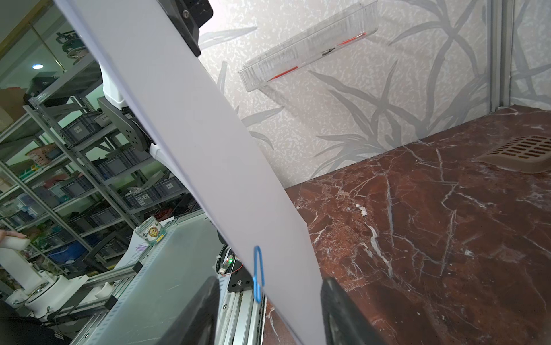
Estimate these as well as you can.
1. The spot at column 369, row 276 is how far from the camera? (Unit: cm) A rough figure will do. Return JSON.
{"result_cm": 33}
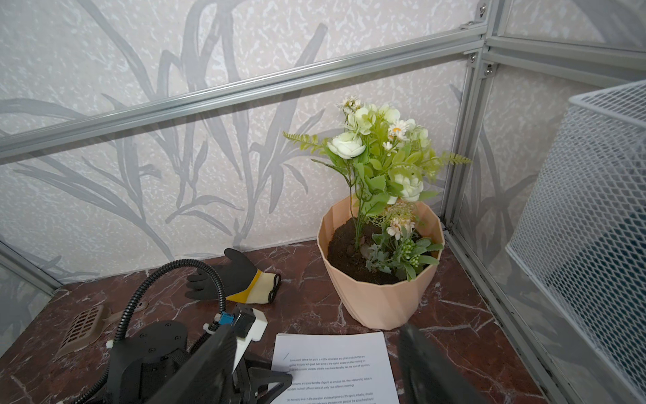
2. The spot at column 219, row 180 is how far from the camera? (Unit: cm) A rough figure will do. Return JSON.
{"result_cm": 54}
